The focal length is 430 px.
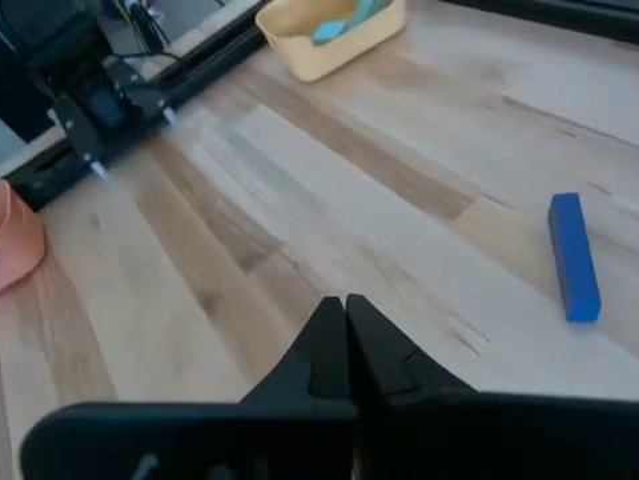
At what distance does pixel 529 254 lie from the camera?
28.5cm

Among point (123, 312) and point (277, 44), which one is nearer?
point (123, 312)

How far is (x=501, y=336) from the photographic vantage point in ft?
0.852

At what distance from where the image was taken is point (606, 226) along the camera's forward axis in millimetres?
281

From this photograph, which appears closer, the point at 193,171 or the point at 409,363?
the point at 409,363

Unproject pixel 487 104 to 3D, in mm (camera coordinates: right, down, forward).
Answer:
(142, -114, 376)

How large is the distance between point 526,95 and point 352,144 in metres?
0.148

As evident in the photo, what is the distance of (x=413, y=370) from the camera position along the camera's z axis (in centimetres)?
7.0

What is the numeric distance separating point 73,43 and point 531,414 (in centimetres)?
52.2

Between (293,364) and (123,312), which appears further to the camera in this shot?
(123,312)

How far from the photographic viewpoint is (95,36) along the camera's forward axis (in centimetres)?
44.6

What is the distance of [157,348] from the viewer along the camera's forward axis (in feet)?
1.081

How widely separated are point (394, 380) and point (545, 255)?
0.251 metres

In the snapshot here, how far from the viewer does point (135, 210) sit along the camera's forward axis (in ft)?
1.458

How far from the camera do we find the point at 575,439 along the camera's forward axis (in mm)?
38

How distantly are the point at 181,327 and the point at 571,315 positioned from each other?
0.263 meters

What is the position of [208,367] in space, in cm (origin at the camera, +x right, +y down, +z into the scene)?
(-8.0, 9.1, 30.6)
